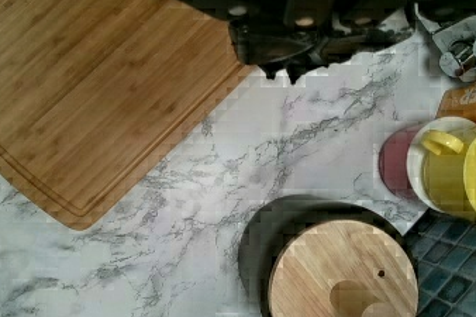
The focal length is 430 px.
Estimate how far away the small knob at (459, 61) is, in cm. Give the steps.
Actual span ≈ 3.3 cm
Edge pixels: (451, 49), (465, 71)
Apparent span = √((465 − 451)² + (71 − 49)²) = 26 px
Distance = focal length × actual span / apparent span = 430 × 3.3 / 26 = 54.6 cm
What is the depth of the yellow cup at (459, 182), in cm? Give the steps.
Actual span ≈ 9.2 cm
Edge pixels: (459, 130), (459, 216)
Apparent span = 216 − 130 = 86 px
Distance = focal length × actual span / apparent span = 430 × 9.2 / 86 = 46.0 cm
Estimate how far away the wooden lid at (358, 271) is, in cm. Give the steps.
Actual span ≈ 13.5 cm
Edge pixels: (273, 271), (413, 271)
Apparent span = 413 − 273 = 140 px
Distance = focal length × actual span / apparent span = 430 × 13.5 / 140 = 41.5 cm
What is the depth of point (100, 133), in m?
0.532
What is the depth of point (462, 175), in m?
0.425
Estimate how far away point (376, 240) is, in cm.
41.0
